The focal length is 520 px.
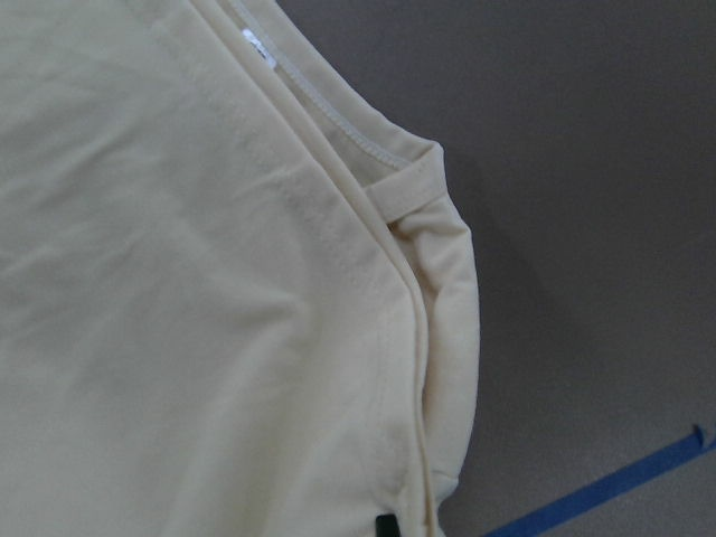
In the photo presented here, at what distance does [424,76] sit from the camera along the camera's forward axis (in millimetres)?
219

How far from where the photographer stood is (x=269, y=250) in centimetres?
20.4

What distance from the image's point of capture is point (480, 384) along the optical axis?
0.729ft

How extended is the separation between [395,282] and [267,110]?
0.09m

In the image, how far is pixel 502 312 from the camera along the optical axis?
22.2 cm

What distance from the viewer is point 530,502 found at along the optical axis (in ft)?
0.73

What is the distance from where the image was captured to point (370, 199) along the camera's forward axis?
0.21m

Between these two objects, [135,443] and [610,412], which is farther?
[610,412]

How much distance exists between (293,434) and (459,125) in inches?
5.60

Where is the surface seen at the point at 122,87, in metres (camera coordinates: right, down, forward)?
(-0.097, -0.074, 0.212)

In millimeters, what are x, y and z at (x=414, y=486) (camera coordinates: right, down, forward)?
(18, 70, 165)

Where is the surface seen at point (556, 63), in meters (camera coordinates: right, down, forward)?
(0.084, -0.087, 0.221)

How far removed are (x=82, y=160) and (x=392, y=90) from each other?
0.13 meters

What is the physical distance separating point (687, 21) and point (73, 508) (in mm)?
322

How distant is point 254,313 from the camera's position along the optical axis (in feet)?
0.67

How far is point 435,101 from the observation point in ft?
0.72

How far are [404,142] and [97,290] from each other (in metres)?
0.14

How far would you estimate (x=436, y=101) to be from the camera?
220mm

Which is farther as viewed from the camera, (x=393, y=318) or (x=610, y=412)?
(x=610, y=412)

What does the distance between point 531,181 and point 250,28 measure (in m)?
0.13
